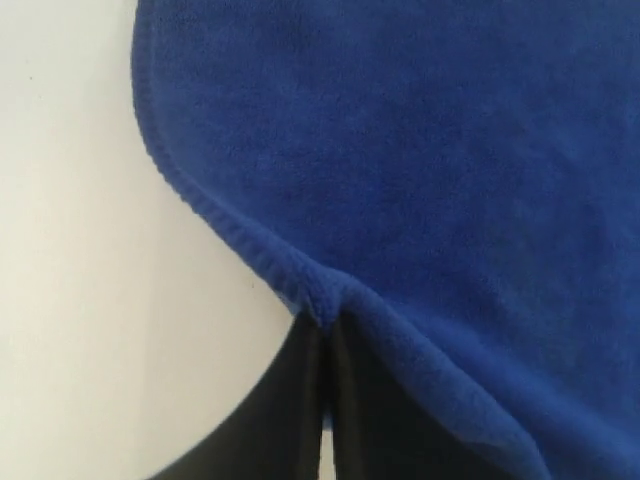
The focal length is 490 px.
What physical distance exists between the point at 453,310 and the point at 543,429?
51 mm

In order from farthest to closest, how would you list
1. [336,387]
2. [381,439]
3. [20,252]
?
[20,252], [336,387], [381,439]

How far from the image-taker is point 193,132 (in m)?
0.175

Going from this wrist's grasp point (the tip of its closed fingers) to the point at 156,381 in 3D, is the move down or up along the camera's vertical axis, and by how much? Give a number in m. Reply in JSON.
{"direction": "down", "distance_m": 0.025}

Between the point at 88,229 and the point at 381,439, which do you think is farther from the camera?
the point at 88,229

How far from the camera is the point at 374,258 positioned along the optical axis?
0.585 feet

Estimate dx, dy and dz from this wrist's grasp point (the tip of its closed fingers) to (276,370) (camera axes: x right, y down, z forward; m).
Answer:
(-0.009, -0.005, -0.031)

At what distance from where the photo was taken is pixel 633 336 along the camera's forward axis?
194 mm

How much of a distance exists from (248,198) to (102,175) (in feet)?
0.172

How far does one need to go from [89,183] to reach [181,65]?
53mm

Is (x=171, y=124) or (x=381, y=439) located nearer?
(x=381, y=439)

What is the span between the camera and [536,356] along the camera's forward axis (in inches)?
7.27

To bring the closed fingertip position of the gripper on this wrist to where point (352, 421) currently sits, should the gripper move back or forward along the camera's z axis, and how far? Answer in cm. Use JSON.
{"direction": "back", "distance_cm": 4.7}

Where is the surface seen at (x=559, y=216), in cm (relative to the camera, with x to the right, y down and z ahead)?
(9.5, -0.1, 19.6)

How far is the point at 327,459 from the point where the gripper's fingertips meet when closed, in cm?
8.4

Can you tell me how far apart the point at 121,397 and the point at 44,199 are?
7.3 centimetres

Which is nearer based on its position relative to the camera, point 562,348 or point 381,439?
point 381,439

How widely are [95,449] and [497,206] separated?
6.59 inches

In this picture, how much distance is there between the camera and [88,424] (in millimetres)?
167

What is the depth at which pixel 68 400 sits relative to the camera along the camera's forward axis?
0.166 meters

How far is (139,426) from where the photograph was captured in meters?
0.171

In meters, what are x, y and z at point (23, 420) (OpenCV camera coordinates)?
(-0.097, 0.067, 0.163)

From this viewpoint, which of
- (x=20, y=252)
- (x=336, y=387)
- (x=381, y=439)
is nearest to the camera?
(x=381, y=439)

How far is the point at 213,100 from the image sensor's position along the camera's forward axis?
177mm

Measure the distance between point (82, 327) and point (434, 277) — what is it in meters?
0.125

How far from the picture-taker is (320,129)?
7.16 inches

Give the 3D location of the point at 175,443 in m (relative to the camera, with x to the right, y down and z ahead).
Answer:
(-0.050, 0.079, 0.173)
